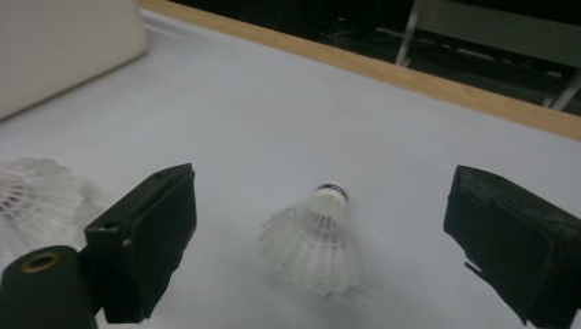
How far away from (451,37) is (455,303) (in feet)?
5.570

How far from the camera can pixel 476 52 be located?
1853 millimetres

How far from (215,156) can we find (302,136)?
86 mm

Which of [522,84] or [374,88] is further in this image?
[522,84]

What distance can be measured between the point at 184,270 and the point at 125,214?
0.490 feet

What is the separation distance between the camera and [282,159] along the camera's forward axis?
273 millimetres

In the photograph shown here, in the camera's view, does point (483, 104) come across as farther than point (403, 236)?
Yes

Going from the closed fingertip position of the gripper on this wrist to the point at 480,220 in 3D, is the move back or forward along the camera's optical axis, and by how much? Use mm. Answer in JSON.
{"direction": "back", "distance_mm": 36}

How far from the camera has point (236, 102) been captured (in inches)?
13.06

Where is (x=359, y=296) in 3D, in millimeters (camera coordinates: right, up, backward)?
(45, -85, -191)

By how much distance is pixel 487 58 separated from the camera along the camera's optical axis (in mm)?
1838

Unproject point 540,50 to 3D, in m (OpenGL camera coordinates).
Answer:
(1.233, 0.561, -1.456)

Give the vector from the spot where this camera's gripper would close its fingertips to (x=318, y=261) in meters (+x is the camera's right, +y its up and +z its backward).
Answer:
(0.011, -0.060, -0.093)

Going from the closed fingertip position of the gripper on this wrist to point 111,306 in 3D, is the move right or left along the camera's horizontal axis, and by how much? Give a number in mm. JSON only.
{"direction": "left", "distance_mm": 48}

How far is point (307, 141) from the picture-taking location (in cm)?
29.1

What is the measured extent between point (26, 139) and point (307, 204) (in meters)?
0.267

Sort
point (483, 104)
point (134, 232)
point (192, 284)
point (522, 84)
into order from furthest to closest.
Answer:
point (522, 84), point (483, 104), point (192, 284), point (134, 232)

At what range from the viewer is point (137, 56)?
0.393 m

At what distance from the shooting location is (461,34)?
1.509 m

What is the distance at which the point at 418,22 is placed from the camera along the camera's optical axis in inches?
59.92

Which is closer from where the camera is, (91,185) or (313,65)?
(91,185)

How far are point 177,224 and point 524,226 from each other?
3.25 inches

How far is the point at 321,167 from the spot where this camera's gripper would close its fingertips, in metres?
0.157

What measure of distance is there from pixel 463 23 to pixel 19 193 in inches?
70.53

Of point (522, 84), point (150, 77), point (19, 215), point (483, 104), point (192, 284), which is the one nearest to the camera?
point (192, 284)

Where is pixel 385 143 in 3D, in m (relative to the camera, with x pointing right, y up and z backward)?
(0.095, 0.021, -0.296)

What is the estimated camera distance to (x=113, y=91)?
0.335 metres
